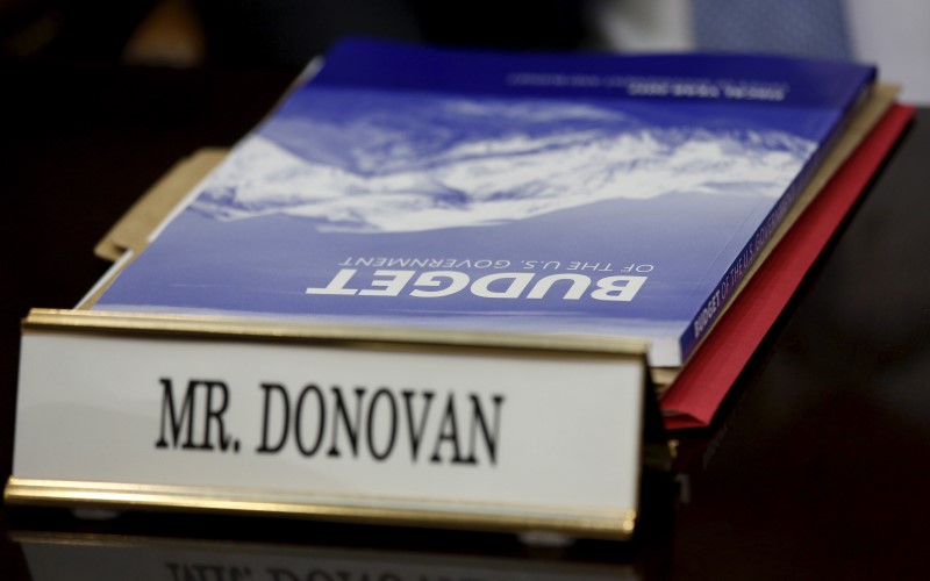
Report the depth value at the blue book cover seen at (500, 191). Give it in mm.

719 mm.

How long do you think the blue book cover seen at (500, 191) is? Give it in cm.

27.0 cm.

